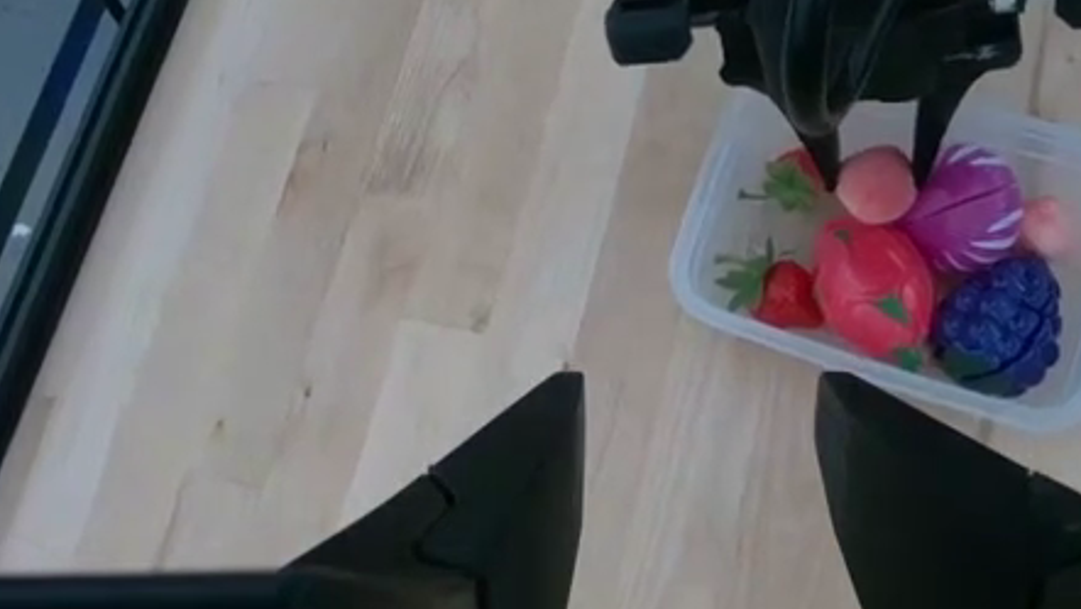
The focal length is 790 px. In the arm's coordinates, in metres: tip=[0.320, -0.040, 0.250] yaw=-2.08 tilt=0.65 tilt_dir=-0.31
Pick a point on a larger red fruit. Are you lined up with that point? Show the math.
Larger red fruit: at (876, 277)
Where the gripper would land if it went straight down: (748, 481)
Gap right in the picture ≈ 0.055 m
Gap up in the picture ≈ 0.076 m
Picture right, in the arm's axes = (cos(yaw), sin(yaw)) = (cos(-2.08), sin(-2.08)) = (-0.487, -0.873)
Picture up, in the arm's axes = (-sin(yaw), cos(yaw)) = (0.873, -0.487)
Move = gap right × picture right + gap up × picture up = 0.055 × (-0.487, -0.873) + 0.076 × (0.873, -0.487) = (0.040, -0.085) m
Goal = tip + move = (0.320, -0.040) + (0.040, -0.085) = (0.360, -0.125) m
Distance to move = √(0.040² + (-0.085)²) = 0.094 m
Lined up (within 0.02 m)? 0.094 ≥ 0.02, so no
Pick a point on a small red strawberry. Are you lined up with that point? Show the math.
Small red strawberry: at (766, 280)
Where the gripper would land if it went straight down: (748, 481)
Gap right in the picture ≈ 0.012 m
Gap up in the picture ≈ 0.086 m
Picture right, in the arm's axes = (cos(yaw), sin(yaw)) = (cos(-2.08), sin(-2.08)) = (-0.487, -0.873)
Picture up, in the arm's axes = (-sin(yaw), cos(yaw)) = (0.873, -0.487)
Move = gap right × picture right + gap up × picture up = 0.012 × (-0.487, -0.873) + 0.086 × (0.873, -0.487) = (0.069, -0.052) m
Goal = tip + move = (0.320, -0.040) + (0.069, -0.052) = (0.389, -0.092) m
Distance to move = √(0.069² + (-0.052)²) = 0.086 m
Lined up (within 0.02 m)? 0.086 ≥ 0.02, so no
